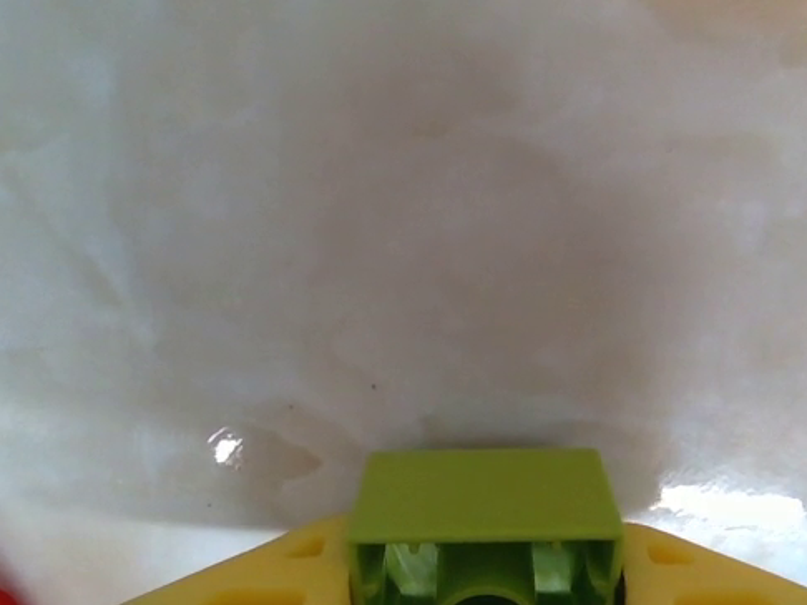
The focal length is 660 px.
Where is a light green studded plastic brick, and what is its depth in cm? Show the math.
Pixel: (484, 494)
Edges: (351, 580), (618, 580)
Size in the image = 618 - 351 = 267 px
Real size ≈ 3.0 cm
Distance from the camera = focal length × real size / size in the image = 660 × 3.0 / 267 = 7.4 cm
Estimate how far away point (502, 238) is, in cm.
8.8
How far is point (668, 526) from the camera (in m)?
0.10
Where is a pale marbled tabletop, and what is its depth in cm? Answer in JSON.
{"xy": [462, 163], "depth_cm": 8.5}
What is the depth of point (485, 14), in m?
0.08
